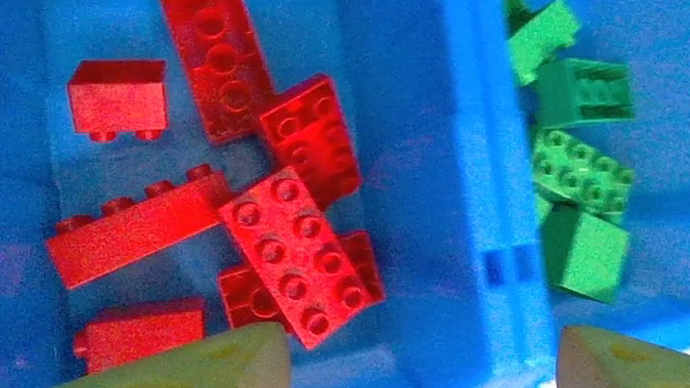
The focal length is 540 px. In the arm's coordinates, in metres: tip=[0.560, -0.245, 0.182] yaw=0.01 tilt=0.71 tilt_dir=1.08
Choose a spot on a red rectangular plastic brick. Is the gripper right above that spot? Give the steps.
Red rectangular plastic brick: at (208, 18)
Spot straight below the gripper: (304, 288)
Gap right in the image: about -0.040 m
Gap up in the image: about 0.108 m
Image right, in the arm's axes = (cos(yaw), sin(yaw)) = (cos(0.01), sin(0.01)) = (1.000, 0.010)
Image up, in the arm's axes = (-sin(yaw), cos(yaw)) = (-0.010, 1.000)
Move = gap right * image right + gap up * image up = -0.040 * (1.000, 0.010) + 0.108 * (-0.010, 1.000) = (-0.041, 0.108) m
Target = tip + move = (0.560, -0.245) + (-0.041, 0.108) = (0.519, -0.137) m
Distance to move = sqrt((-0.041)^2 + 0.108^2) = 0.116 m
Lined up (within 0.02 m)? 0.116 >= 0.02, so no
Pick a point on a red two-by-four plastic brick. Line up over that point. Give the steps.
Red two-by-four plastic brick: at (116, 95)
Spot straight below the gripper: (304, 288)
Gap right in the image: about -0.069 m
Gap up in the image: about 0.070 m
Image right, in the arm's axes = (cos(yaw), sin(yaw)) = (cos(0.01), sin(0.01)) = (1.000, 0.010)
Image up, in the arm's axes = (-sin(yaw), cos(yaw)) = (-0.010, 1.000)
Move = gap right * image right + gap up * image up = -0.069 * (1.000, 0.010) + 0.070 * (-0.010, 1.000) = (-0.070, 0.069) m
Target = tip + move = (0.560, -0.245) + (-0.070, 0.069) = (0.490, -0.176) m
Distance to move = sqrt((-0.070)^2 + 0.069^2) = 0.098 m
Lined up before moving (within 0.02 m)? 0.098 >= 0.02, so no
